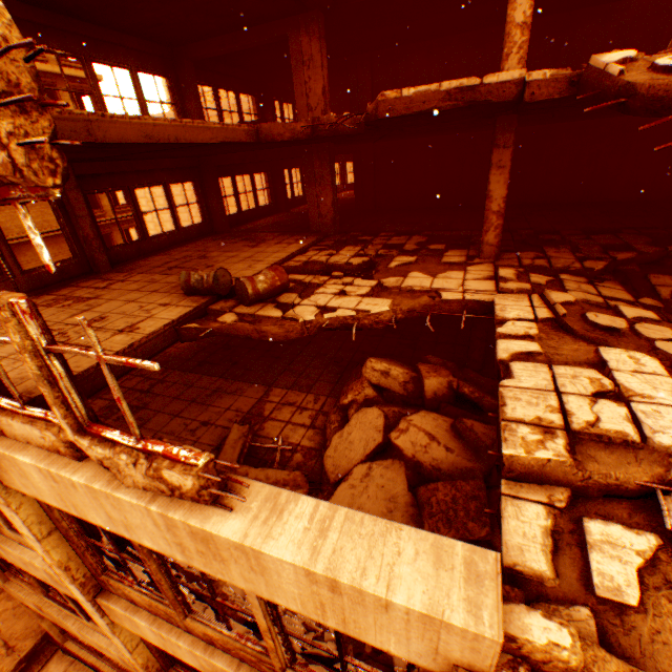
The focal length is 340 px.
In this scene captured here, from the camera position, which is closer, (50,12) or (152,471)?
(152,471)

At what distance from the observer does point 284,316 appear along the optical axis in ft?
19.0

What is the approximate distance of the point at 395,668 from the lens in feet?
12.7

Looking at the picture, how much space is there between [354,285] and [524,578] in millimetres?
5342

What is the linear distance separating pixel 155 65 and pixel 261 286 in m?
9.25

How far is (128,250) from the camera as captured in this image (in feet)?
32.7

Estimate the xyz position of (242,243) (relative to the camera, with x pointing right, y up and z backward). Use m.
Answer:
(-3.14, 3.10, -11.23)

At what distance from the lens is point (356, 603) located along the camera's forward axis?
2.01 meters

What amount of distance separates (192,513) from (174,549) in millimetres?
607

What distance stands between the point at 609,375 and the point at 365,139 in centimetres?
910

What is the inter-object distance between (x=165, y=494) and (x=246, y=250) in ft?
28.3

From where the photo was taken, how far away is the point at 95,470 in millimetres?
2828

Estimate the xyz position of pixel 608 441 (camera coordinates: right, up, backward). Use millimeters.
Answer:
(2362, -915, -2912)

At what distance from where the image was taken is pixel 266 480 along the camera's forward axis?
5734 mm

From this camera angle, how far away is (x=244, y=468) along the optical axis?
19.4ft

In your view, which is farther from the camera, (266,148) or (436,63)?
(436,63)

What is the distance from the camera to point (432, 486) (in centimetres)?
459

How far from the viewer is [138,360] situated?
6.75 feet

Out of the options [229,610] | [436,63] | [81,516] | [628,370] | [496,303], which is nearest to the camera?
[81,516]

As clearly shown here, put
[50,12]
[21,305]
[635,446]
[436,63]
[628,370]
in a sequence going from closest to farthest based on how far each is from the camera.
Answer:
1. [21,305]
2. [635,446]
3. [628,370]
4. [50,12]
5. [436,63]

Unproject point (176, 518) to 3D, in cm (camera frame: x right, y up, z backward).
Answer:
(-113, -130, -239)

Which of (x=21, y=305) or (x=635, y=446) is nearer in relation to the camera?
(x=21, y=305)

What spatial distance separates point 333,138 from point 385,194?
800cm
